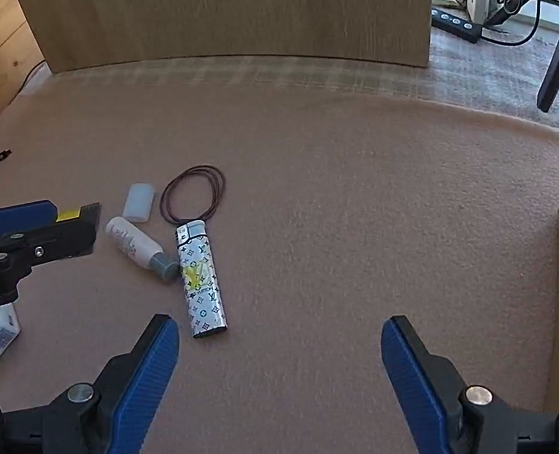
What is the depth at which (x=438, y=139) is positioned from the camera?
255mm

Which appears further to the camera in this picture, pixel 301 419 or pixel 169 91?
pixel 169 91

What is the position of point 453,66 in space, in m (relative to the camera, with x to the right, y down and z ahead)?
(0.162, -0.150, 0.291)

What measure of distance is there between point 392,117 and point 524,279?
0.159 metres

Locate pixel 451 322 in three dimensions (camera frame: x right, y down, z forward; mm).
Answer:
(101, 56, 194)

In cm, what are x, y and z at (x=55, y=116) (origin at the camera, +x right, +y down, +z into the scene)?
(-29.8, -14.7, 40.6)

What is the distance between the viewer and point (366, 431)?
17.6 cm

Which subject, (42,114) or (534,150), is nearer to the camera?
(534,150)

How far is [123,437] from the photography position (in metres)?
0.066

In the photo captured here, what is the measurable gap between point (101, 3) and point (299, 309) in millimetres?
419

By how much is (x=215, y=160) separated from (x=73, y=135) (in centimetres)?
20.9

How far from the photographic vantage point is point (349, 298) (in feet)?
0.709

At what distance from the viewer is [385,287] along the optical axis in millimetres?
214

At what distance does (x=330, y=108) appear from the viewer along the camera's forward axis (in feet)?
0.961

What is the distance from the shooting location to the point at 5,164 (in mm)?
390

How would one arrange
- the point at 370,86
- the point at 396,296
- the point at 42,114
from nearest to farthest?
the point at 396,296 < the point at 370,86 < the point at 42,114

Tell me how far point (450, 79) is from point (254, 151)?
0.617 feet

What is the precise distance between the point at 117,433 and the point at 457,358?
184mm

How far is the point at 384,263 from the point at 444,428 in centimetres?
16.1

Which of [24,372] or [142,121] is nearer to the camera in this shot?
[24,372]

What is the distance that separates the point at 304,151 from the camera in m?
0.277

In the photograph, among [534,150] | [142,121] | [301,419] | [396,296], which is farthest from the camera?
[142,121]

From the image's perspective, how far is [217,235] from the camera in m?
0.258
